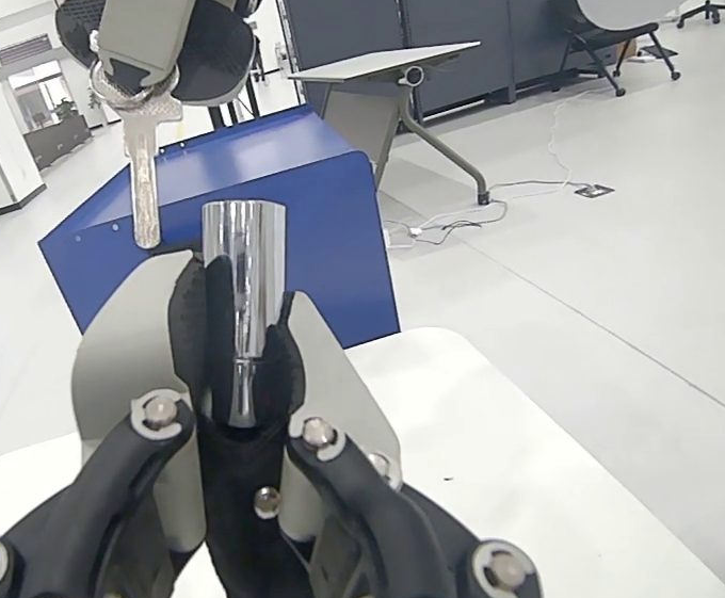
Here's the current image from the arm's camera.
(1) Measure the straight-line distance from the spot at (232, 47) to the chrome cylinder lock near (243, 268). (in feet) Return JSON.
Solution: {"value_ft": 0.3}
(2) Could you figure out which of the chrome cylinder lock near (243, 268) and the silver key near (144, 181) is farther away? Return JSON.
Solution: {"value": "silver key"}
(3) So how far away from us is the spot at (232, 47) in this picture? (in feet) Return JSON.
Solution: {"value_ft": 0.5}
